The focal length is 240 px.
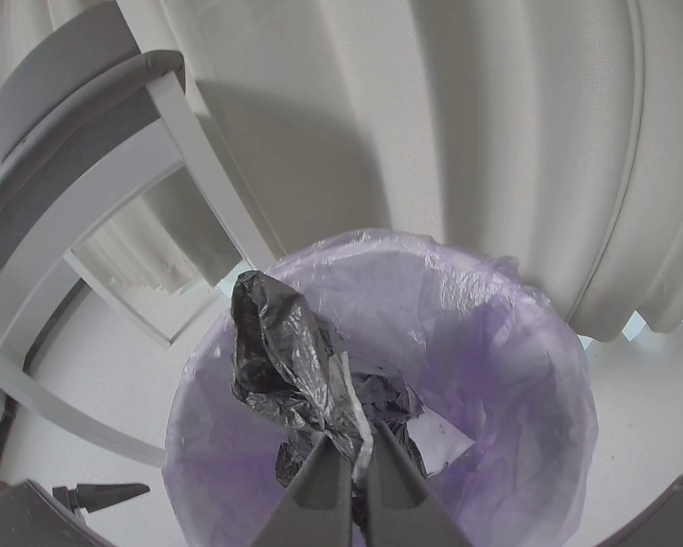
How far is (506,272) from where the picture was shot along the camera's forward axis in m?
0.120

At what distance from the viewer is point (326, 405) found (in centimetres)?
6.0

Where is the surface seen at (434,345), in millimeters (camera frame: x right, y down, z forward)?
(73, 56, 174)

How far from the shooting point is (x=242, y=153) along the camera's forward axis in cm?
26.3

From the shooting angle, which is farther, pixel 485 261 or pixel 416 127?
pixel 416 127

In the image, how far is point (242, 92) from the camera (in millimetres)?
224

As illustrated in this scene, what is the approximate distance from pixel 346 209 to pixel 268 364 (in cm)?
29.8

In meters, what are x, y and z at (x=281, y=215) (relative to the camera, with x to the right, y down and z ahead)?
(-0.083, -0.080, 0.322)

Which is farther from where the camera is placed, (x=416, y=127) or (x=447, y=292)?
(x=416, y=127)

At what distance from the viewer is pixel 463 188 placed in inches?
8.47

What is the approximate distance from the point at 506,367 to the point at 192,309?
774 millimetres

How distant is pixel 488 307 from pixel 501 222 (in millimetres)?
184

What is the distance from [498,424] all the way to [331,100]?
349 millimetres

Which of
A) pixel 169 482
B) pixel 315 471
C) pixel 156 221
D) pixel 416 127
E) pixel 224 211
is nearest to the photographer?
pixel 315 471

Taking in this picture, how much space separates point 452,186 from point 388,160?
0.264 feet

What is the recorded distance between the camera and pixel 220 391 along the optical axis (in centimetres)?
15.3

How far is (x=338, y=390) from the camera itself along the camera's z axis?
0.206 feet

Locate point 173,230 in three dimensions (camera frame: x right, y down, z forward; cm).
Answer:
(-42.4, -11.5, 53.5)

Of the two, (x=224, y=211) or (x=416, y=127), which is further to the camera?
(x=224, y=211)

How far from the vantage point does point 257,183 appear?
289 millimetres

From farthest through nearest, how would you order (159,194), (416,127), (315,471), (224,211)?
(159,194), (224,211), (416,127), (315,471)

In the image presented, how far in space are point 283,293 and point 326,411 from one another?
0.120ft

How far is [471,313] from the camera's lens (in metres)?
0.133
